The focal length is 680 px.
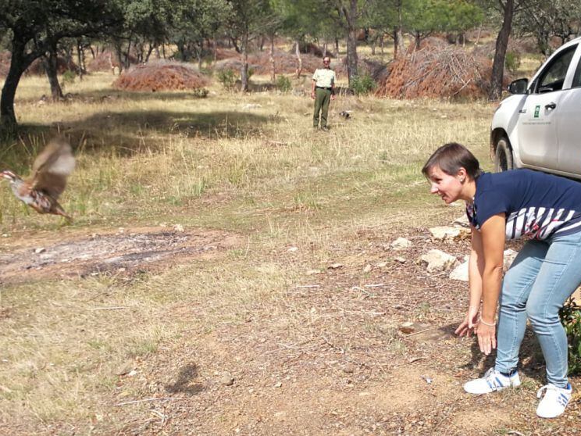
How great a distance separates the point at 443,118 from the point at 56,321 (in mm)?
14836

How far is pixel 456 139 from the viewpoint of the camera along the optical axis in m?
13.4

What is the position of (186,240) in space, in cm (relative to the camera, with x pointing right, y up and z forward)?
(-113, -24, 751)

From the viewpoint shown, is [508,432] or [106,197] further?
[106,197]

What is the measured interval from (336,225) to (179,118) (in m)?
12.5

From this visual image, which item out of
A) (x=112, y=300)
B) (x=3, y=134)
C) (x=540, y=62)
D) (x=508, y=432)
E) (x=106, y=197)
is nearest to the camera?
(x=508, y=432)

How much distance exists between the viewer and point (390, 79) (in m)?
26.2

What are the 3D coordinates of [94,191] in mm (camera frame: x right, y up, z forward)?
(-2771, 371, 9866)

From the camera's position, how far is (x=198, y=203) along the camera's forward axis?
31.2ft

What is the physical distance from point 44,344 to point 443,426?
282 cm

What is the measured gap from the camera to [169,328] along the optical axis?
475 centimetres

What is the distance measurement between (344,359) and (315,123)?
40.0 feet

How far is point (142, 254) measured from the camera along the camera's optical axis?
697cm

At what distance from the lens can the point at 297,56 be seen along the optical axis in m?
45.2

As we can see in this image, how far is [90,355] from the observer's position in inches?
177

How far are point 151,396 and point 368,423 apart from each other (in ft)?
4.26

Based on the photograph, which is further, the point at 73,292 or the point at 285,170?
the point at 285,170

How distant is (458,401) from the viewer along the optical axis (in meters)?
3.40

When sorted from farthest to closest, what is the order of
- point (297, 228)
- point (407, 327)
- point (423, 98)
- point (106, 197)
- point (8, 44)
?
1. point (423, 98)
2. point (8, 44)
3. point (106, 197)
4. point (297, 228)
5. point (407, 327)

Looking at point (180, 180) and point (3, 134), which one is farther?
point (3, 134)

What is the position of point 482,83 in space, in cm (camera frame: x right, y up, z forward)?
(699, 487, 2444)

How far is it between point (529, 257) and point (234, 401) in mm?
1748

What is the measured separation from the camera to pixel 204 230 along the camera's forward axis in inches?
310
